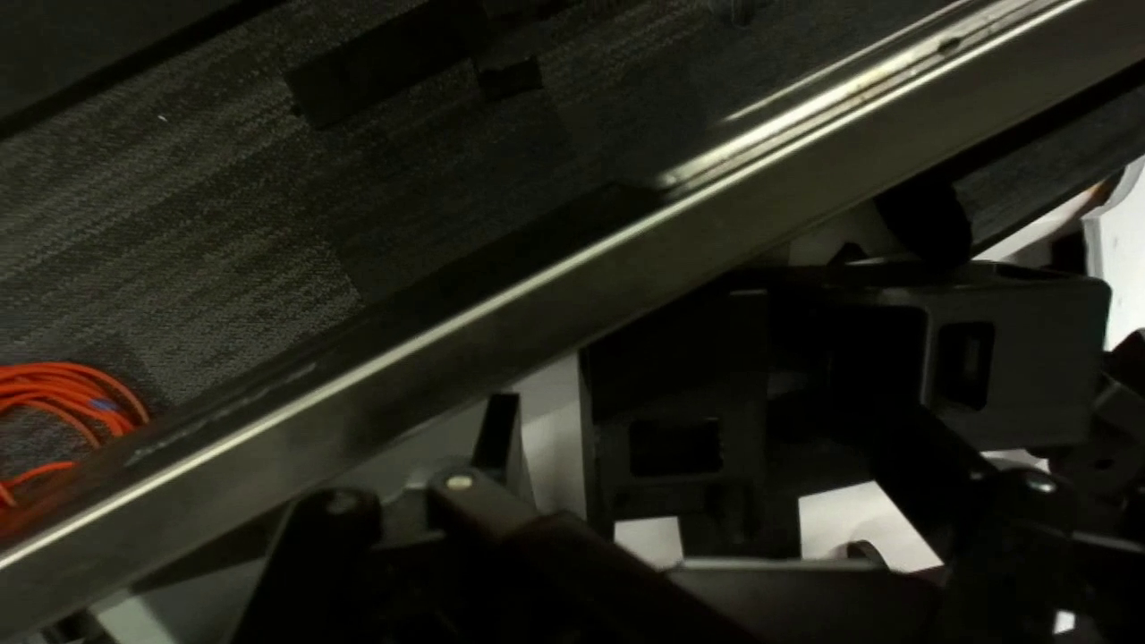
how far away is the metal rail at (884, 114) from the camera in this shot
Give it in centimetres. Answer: 12.2 centimetres
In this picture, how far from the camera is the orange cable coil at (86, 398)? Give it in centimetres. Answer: 86.3 centimetres
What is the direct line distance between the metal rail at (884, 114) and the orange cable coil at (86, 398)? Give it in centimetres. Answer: 102.9 centimetres
